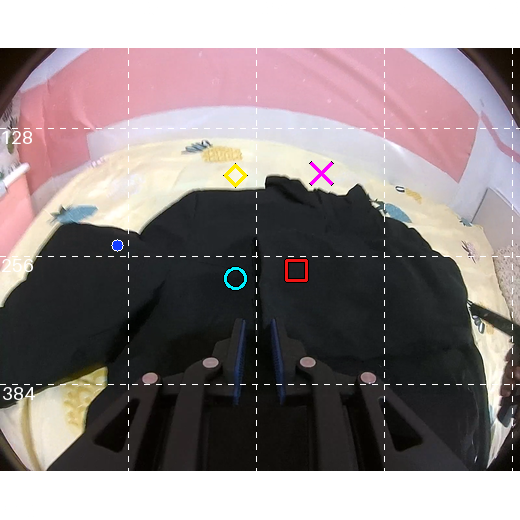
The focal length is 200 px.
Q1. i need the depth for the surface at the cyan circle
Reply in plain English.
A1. The distance from the camera to the surface at the cyan circle is 186mm.

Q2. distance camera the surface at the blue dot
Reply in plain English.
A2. The distance between the lens and the surface at the blue dot is 161mm.

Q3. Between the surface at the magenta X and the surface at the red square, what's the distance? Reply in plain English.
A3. A string stretched from the surface at the magenta X to the surface at the red square would measure 451mm.

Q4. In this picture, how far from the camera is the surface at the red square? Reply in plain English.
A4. The range from the camera to the surface at the red square is 181mm.

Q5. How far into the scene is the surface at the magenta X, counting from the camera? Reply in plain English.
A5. The surface at the magenta X is at a depth of 502mm.

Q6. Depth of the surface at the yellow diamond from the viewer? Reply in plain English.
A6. The surface at the yellow diamond sits 424mm from the camera.

